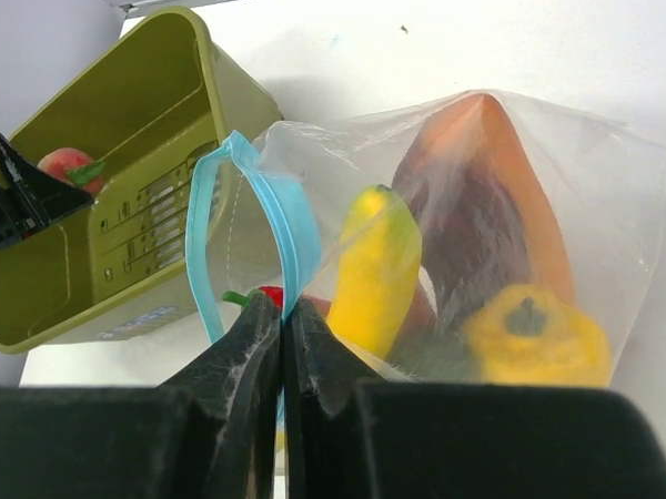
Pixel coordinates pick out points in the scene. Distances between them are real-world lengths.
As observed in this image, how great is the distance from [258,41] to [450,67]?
0.263m

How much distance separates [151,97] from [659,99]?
0.501 metres

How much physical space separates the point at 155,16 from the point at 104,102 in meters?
0.138

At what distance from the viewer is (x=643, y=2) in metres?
0.416

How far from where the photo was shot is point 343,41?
54.9 cm

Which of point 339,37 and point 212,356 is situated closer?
point 212,356

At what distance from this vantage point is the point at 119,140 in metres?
0.596

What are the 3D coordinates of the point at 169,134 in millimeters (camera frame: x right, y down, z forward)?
(-217, -152, 612)

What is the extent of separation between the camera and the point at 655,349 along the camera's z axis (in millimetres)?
367

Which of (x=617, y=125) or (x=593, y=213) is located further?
(x=617, y=125)

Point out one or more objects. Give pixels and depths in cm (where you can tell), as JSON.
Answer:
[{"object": "yellow banana", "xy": [372, 272]}, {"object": "olive-green bin", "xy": [101, 246], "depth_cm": 64.5}, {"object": "yellow pepper", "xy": [528, 334]}, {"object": "clear zip-top bag", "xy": [534, 191]}]

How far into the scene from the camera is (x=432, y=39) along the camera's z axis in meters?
0.498

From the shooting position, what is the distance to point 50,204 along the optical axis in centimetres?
46.1

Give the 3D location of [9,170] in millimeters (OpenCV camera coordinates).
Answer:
(-309, -76, 427)

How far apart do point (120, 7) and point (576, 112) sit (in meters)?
0.708

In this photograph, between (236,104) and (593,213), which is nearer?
(593,213)

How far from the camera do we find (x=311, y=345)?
100 millimetres

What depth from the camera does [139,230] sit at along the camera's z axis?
0.622 metres
